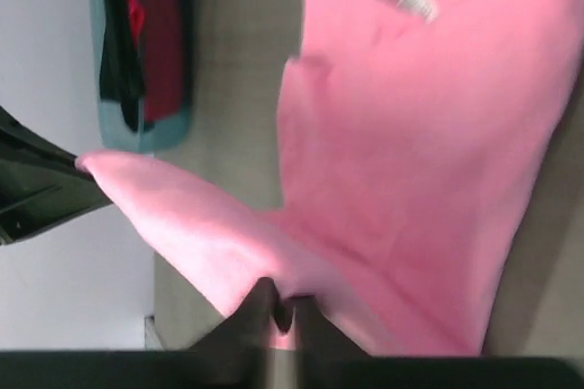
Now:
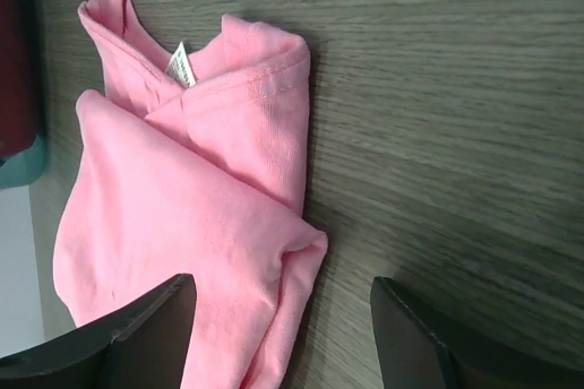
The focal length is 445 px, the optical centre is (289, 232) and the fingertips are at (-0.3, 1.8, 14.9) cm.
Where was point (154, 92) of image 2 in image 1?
[385, 27]
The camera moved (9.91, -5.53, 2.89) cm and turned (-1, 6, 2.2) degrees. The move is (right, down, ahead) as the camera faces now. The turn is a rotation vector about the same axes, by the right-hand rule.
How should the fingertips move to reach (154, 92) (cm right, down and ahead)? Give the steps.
Same point in image 1: (385, 27)
Lens distortion: small
Corrected for the turn = (385, 27) rotated by (1, -6, -2.2) degrees = (330, 18)
Parallax in x = 330 - 154 = 176 px
Pixels from centre = 330 - 289 = 41 px
Depth = (focal length × move right - pixels from centre × move ahead) / parallax = (445 × 9.91 - 41 × 2.89) / 176 = (4409.95 - 118.49) / 176 = 4291.46 / 176 = 24.4 cm
Right of the camera = (x - centre x) × depth / focal length = (154 - 289) × 24.4 / 445 = -7.4 cm
Down from the camera = (y - centre y) × depth / focal length = (92 - 232) × 24.4 / 445 = -7.7 cm
From the fingertips = (right, down, depth) - fingertips = (-7.4, -7.7, 24.4) - (-0.3, 1.8, 14.9) = (-7.1, -9.5, 9.5) cm
Between the fingers? no
